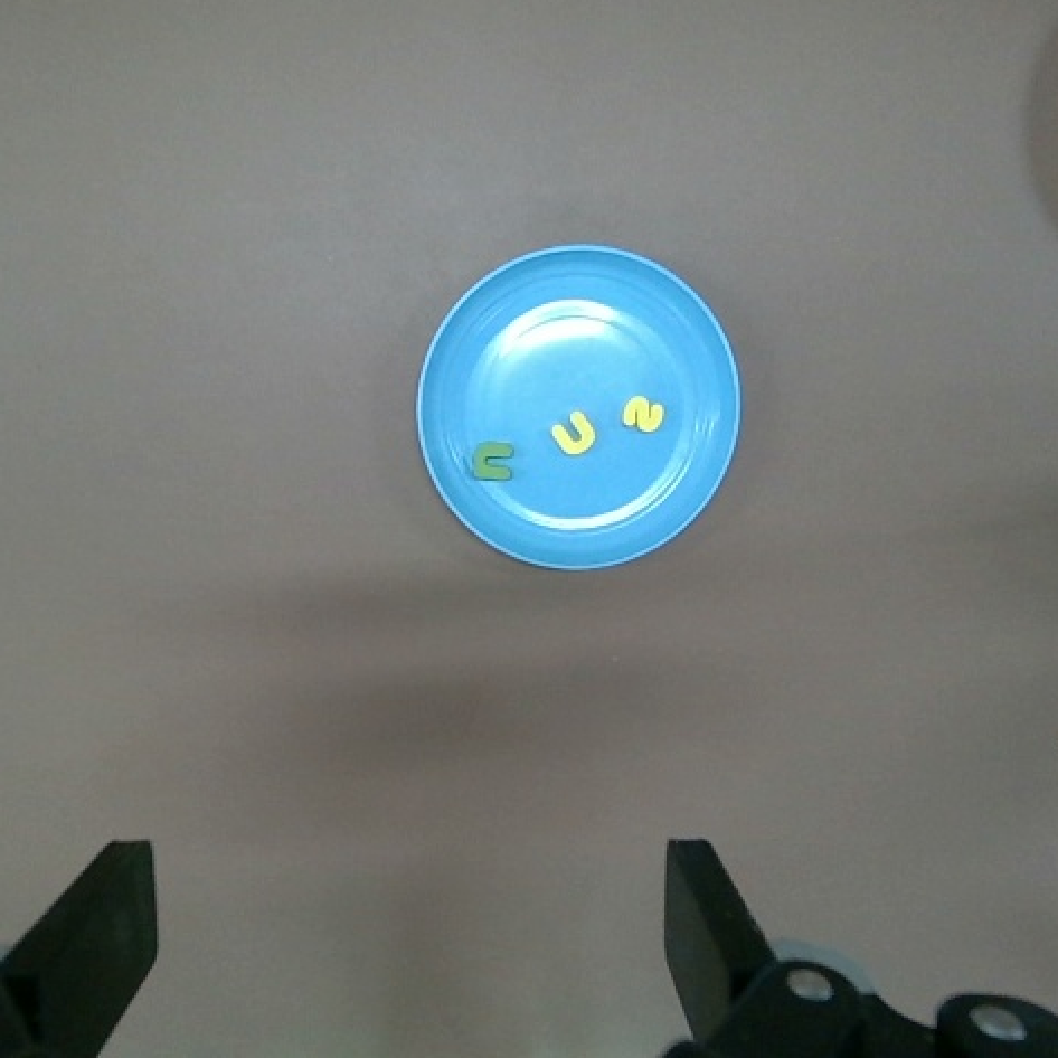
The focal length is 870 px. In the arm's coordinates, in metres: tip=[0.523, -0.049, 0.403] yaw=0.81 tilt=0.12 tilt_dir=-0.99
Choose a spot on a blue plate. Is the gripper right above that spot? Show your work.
Blue plate: at (578, 399)
Spot straight below the gripper: (468, 504)
Gap right in the picture ≈ 0.070 m
Gap up in the picture ≈ 0.064 m
Picture right, in the arm's axes = (cos(yaw), sin(yaw)) = (cos(0.81), sin(0.81)) = (0.689, 0.724)
Picture up, in the arm's axes = (-sin(yaw), cos(yaw)) = (-0.724, 0.689)
Move = gap right × picture right + gap up × picture up = 0.070 × (0.689, 0.724) + 0.064 × (-0.724, 0.689) = (0.002, 0.095) m
New position = tip + move = (0.523, -0.049) + (0.002, 0.095) = (0.525, 0.046) m
Distance to move = √(0.002² + 0.095²) = 0.095 m
Lined up (within 0.02 m)? 0.095 ≥ 0.02, so no
